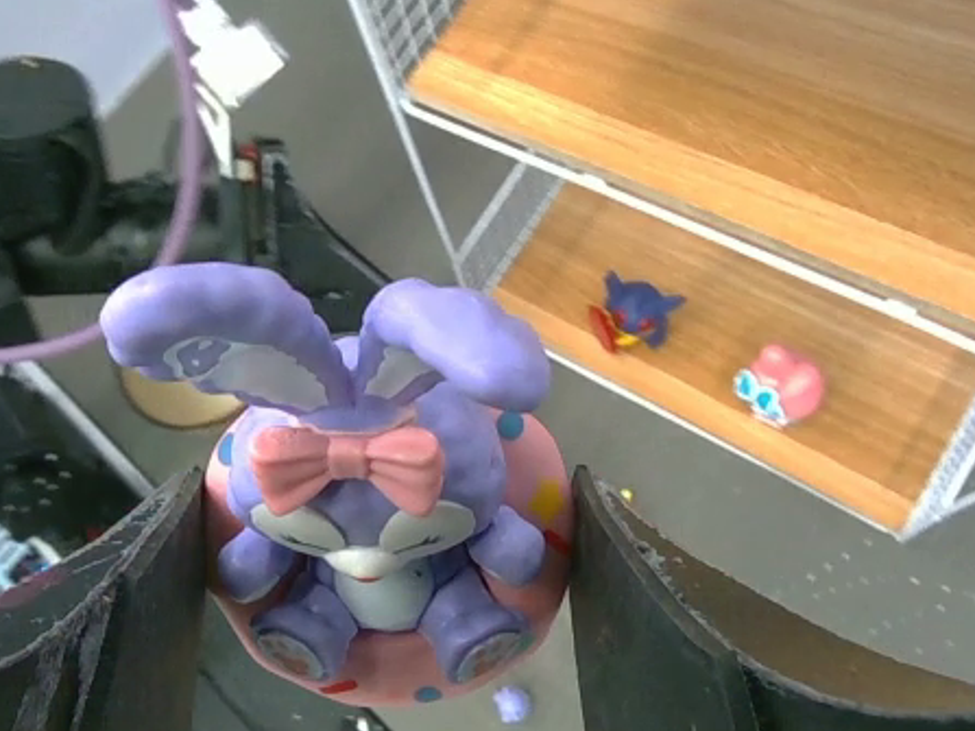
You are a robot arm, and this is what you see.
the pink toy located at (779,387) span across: 45 mm
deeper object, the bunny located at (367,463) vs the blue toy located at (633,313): the blue toy
